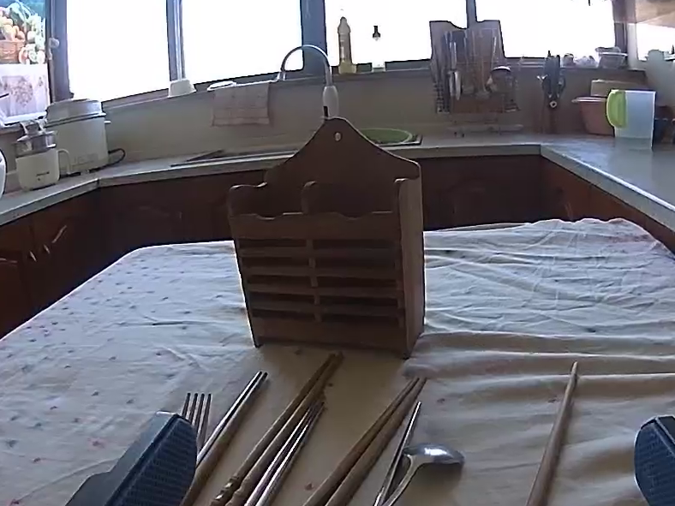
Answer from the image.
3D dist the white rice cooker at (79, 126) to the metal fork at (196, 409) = 1.892 meters
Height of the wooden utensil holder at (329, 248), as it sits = 0.154 meters
